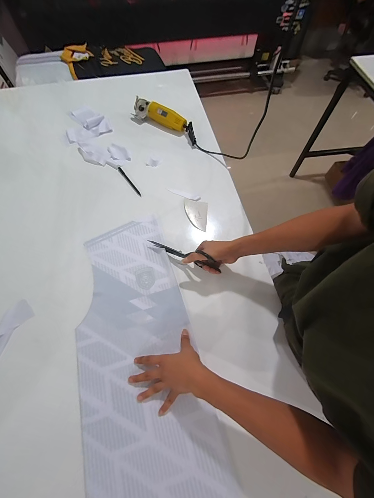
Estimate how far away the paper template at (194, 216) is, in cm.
69.6
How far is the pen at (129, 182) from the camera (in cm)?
76.1
